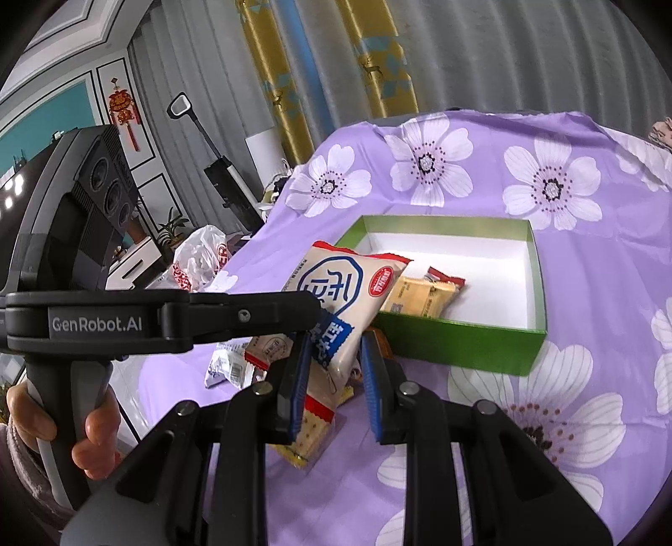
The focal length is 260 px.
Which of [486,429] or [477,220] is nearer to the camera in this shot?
[486,429]

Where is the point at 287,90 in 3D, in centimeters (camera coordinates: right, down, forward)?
(-24.3, -89.2, 99.7)

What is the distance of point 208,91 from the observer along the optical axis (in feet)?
3.82

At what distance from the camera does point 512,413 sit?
0.554 feet

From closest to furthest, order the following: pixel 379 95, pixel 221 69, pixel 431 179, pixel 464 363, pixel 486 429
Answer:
pixel 486 429 < pixel 464 363 < pixel 431 179 < pixel 379 95 < pixel 221 69

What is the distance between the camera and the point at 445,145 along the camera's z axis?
1.603 ft

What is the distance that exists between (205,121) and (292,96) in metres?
0.76

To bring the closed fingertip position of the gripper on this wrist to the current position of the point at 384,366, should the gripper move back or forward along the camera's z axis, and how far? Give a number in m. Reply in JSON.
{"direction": "back", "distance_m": 0.038}

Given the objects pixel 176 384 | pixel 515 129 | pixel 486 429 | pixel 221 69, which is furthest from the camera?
pixel 221 69

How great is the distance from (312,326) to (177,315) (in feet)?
0.22

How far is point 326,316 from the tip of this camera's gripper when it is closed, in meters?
0.02

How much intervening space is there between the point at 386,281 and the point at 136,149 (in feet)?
8.45

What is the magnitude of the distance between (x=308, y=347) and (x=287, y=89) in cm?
130.3

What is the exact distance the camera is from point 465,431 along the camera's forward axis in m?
0.06

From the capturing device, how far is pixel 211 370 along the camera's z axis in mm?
276

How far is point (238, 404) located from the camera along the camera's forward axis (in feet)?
0.22

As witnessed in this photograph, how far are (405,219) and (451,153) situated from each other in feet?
0.85

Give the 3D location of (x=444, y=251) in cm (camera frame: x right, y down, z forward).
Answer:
(16.6, -3.6, 37.7)

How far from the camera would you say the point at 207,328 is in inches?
2.88

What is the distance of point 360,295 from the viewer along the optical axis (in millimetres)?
126

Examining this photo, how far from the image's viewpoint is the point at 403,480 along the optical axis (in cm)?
15.8

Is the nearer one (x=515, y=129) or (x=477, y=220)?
(x=477, y=220)

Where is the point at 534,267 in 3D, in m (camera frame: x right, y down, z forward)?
(0.226, -0.008, 0.234)

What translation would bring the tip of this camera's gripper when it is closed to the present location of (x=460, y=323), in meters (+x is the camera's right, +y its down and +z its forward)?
(0.101, 0.004, 0.066)

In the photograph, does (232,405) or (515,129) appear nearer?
(232,405)

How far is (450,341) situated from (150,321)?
22.6 cm

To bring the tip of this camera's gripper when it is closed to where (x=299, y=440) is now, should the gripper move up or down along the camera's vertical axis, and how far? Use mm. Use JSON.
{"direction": "down", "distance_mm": 114}
